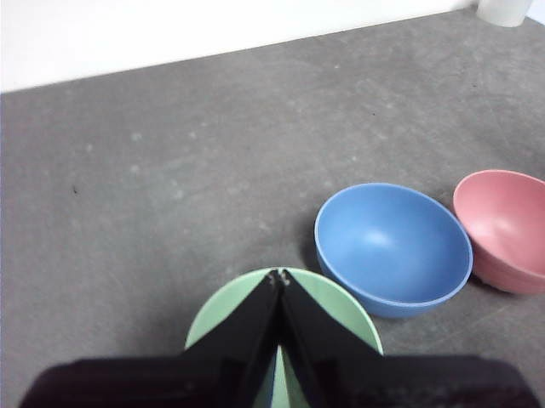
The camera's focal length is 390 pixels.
> Where along the depth axis is the blue bowl seen at (392, 246), counting from the camera? (in inches) Tell me briefly.
About 17.4 inches from the camera.
> What's the camera depth reading for the surface at (479, 167)? (in inches) Tell me briefly.
Depth: 22.4 inches.
> The surface at (3, 320): less than 30 inches from camera? Reply YES or NO.
YES
> What distance is the surface at (123, 106) from the camera at? (in inches) Tell me briefly.
Looks like 25.4 inches.
> What's the camera's distance to the surface at (415, 262)? (in inches) Tell me briefly.
Roughly 16.6 inches from the viewpoint.
> How far away from the viewer does the surface at (500, 127) sit? (in inches) Answer in a sentence.
Its depth is about 25.2 inches.
> What's farther from the viewpoint: the surface at (309, 215) or the surface at (150, 30)? Answer in a sentence.
The surface at (150, 30) is the farther one.
